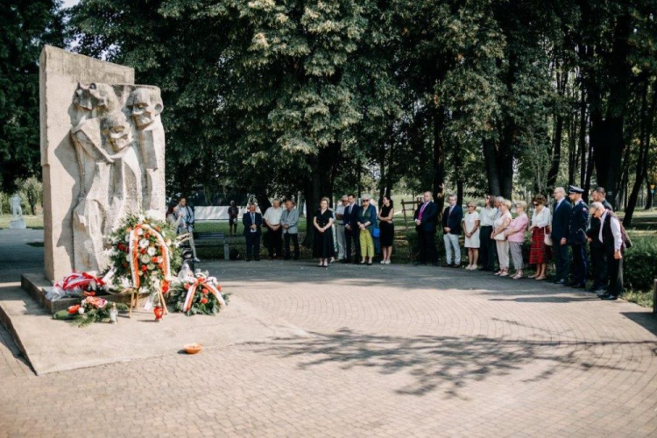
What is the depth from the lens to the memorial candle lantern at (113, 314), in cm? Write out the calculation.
Opposite edges: (113, 303), (113, 323)
True size across the view ~ 30.5 cm
Size in pixels = 323 - 303 = 20 px
Focal length ~ 570 px
Distance = focal length * true size / size in pixels = 570 * 30.5 / 20 = 869.2 cm
